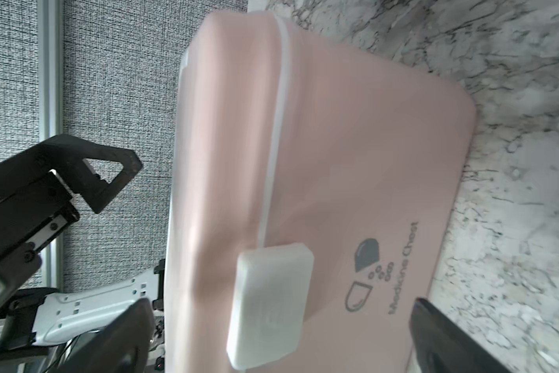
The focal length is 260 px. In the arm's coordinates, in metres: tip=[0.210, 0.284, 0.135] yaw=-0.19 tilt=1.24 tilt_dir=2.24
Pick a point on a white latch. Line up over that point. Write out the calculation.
White latch: pixel (269, 307)
Where the gripper would land: (489, 287)
Gap right in the image ≈ -0.013 m
Gap up in the image ≈ 0.000 m
Image right, in the arm's axes = (cos(yaw), sin(yaw)) = (cos(-0.19), sin(-0.19)) = (0.982, -0.189)
Image up, in the arm's axes = (-sin(yaw), cos(yaw)) = (0.189, 0.982)
Move = gap right * image right + gap up * image up = -0.013 * (0.982, -0.189) + 0.000 * (0.189, 0.982) = (-0.013, 0.002) m
New position = tip + move = (0.210, 0.284) + (-0.013, 0.002) = (0.197, 0.286) m
Distance to move = sqrt((-0.013)^2 + 0.002^2) = 0.013 m
Already lined up (within 0.02 m)? 0.013 < 0.02, so yes
